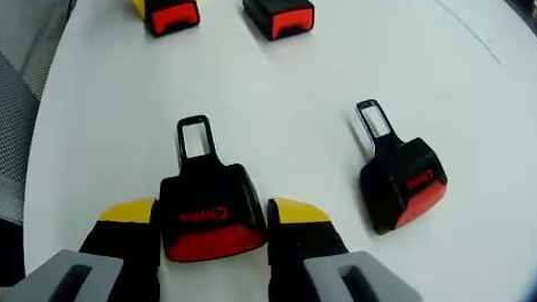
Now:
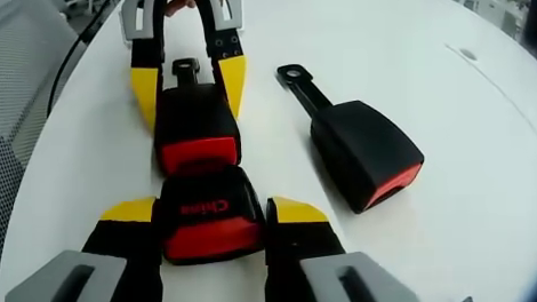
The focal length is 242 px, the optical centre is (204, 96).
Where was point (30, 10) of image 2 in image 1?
out of view
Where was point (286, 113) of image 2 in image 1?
[230, 0]
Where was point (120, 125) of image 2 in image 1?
[118, 22]
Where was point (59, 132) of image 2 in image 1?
[73, 37]
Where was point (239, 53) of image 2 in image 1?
out of view
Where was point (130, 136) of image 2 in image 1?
[127, 27]
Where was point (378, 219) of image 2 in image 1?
[292, 49]
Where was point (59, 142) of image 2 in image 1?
[74, 42]
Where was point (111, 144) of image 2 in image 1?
[112, 32]
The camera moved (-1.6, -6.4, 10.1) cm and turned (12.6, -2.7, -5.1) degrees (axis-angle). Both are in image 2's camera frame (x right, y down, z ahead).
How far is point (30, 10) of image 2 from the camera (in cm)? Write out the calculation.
In image 1: out of view, so can't triangulate
Estimated depth: about 26.6 cm
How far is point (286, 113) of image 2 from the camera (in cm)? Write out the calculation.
In image 1: (230, 0)
Lens distortion: too large to triangulate
Estimated depth: about 19.4 cm
